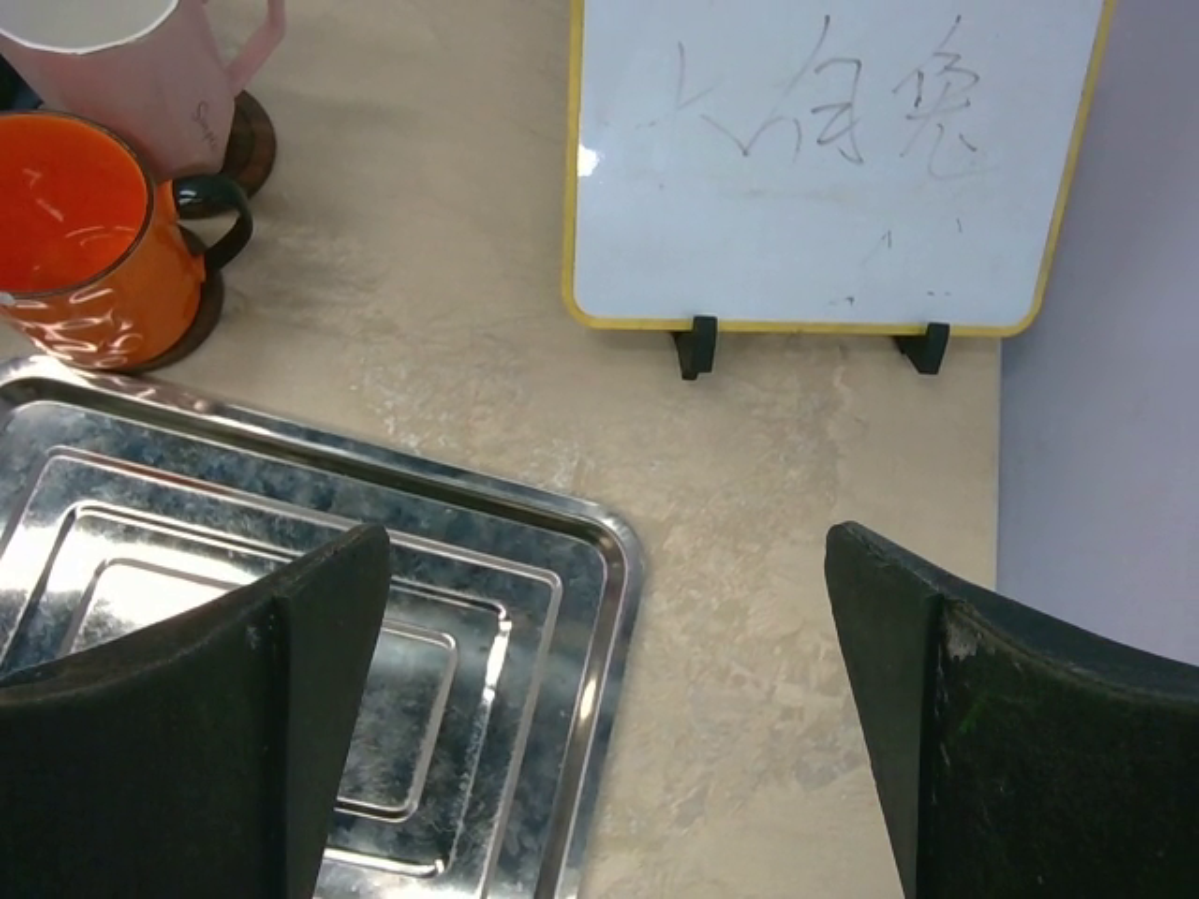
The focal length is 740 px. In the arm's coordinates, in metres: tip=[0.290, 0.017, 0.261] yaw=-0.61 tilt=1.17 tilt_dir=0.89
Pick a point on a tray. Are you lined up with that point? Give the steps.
Tray: at (152, 497)
Going straight down, the gripper lands at: (525, 615)
Offset right in the image ~ -0.188 m
Offset up in the image ~ 0.055 m
Image right, in the arm's axes = (cos(yaw), sin(yaw)) = (cos(-0.61), sin(-0.61)) = (0.820, -0.573)
Image up, in the arm's axes = (-sin(yaw), cos(yaw)) = (0.573, 0.820)
Move = offset right * image right + offset up * image up = -0.188 * (0.820, -0.573) + 0.055 * (0.573, 0.820) = (-0.123, 0.153) m
Target = tip + move = (0.290, 0.017) + (-0.123, 0.153) = (0.167, 0.170) m
Distance to move = sqrt((-0.123)**2 + 0.153**2) = 0.196 m
Lined up (within 0.02 m)? 0.196 >= 0.02, so no
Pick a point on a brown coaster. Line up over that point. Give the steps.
Brown coaster: at (207, 319)
Going straight down, the gripper lands at: (525, 615)
Offset right in the image ~ -0.173 m
Offset up in the image ~ 0.150 m
Image right, in the arm's axes = (cos(yaw), sin(yaw)) = (cos(-0.61), sin(-0.61)) = (0.820, -0.573)
Image up, in the arm's axes = (-sin(yaw), cos(yaw)) = (0.573, 0.820)
Move = offset right * image right + offset up * image up = -0.173 * (0.820, -0.573) + 0.150 * (0.573, 0.820) = (-0.056, 0.222) m
Target = tip + move = (0.290, 0.017) + (-0.056, 0.222) = (0.234, 0.239) m
Distance to move = sqrt((-0.056)**2 + 0.222**2) = 0.229 m
Lined up before moving (within 0.02 m)? 0.229 >= 0.02, so no
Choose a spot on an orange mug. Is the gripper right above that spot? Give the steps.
Orange mug: at (102, 280)
Going straight down, the gripper lands at: (525, 615)
Offset right in the image ~ -0.183 m
Offset up in the image ~ 0.125 m
Image right, in the arm's axes = (cos(yaw), sin(yaw)) = (cos(-0.61), sin(-0.61)) = (0.820, -0.573)
Image up, in the arm's axes = (-sin(yaw), cos(yaw)) = (0.573, 0.820)
Move = offset right * image right + offset up * image up = -0.183 * (0.820, -0.573) + 0.125 * (0.573, 0.820) = (-0.078, 0.207) m
Target = tip + move = (0.290, 0.017) + (-0.078, 0.207) = (0.212, 0.224) m
Distance to move = sqrt((-0.078)**2 + 0.207**2) = 0.221 m
Lined up (within 0.02 m)? 0.221 >= 0.02, so no
